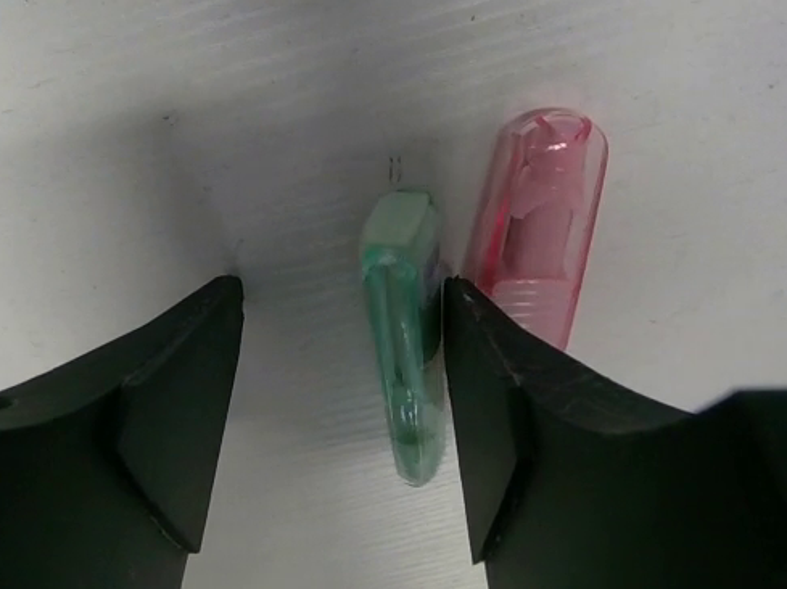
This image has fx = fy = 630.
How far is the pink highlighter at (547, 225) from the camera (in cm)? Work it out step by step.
Real size ≈ 2.6 cm
Opposite edges: (478, 209), (591, 236)
Size in the image = √((591 − 478)² + (236 − 209)²) = 116 px
Depth = focal length × real size ÷ size in the image = 630 × 2.6 ÷ 116 = 14.1 cm
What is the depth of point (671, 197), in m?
0.147
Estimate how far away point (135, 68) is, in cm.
12.1
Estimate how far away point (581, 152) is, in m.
0.128
